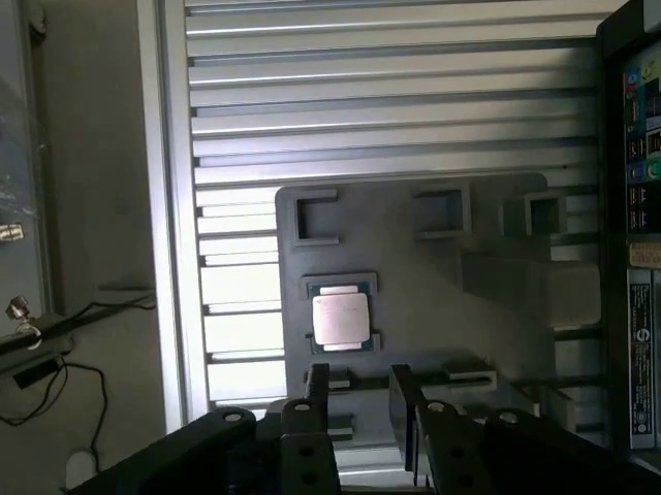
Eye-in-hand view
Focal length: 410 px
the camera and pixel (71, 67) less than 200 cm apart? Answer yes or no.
Yes

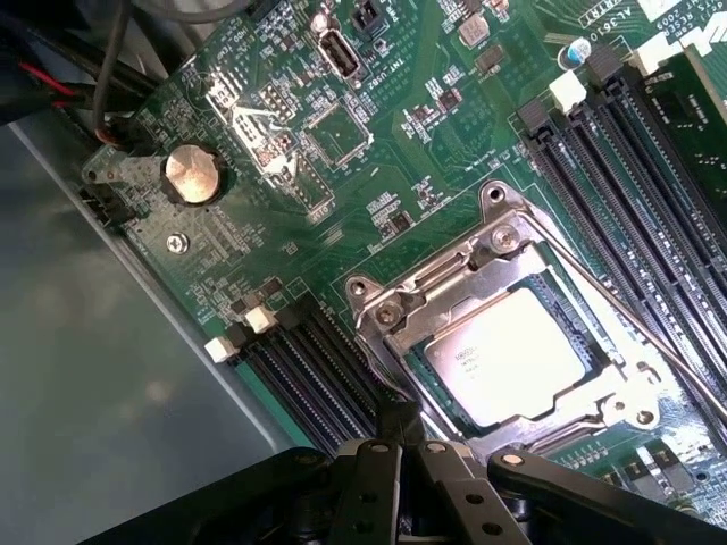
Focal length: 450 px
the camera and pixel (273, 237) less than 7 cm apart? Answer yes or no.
No

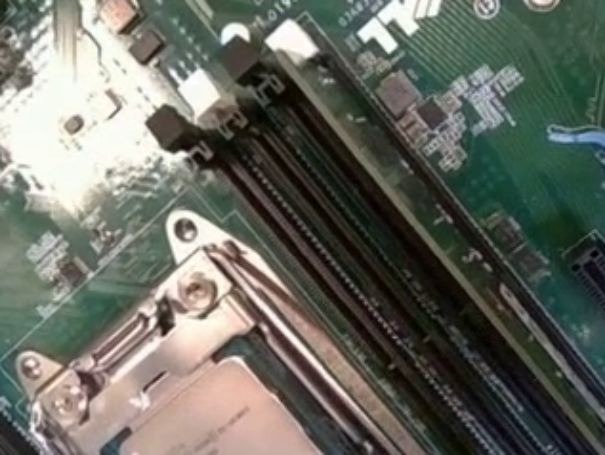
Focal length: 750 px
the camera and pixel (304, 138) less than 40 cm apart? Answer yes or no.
Yes

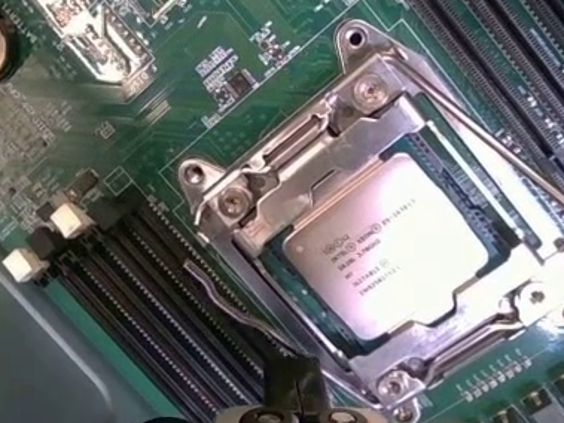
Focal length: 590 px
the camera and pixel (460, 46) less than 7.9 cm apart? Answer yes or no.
No

